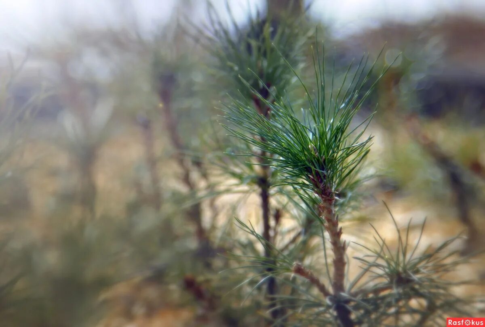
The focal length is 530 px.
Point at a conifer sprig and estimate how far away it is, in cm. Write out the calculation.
Location: (313, 130)
Edge pixels: (247, 153), (385, 69)
Apparent size = sqrt((385 - 247)**2 + (153 - 69)**2) = 162 px
True size ~ 13.0 cm
Depth = focal length * true size / apparent size = 530 * 13.0 / 162 = 42.5 cm
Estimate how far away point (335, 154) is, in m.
0.43
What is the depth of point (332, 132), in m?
0.42
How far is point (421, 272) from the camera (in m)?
0.48
